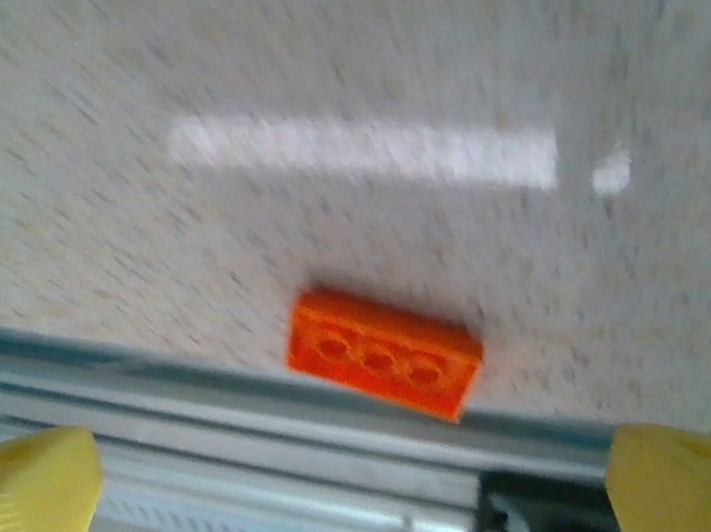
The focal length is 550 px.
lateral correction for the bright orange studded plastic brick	1.7 cm to the right
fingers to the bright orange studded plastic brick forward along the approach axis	8.1 cm
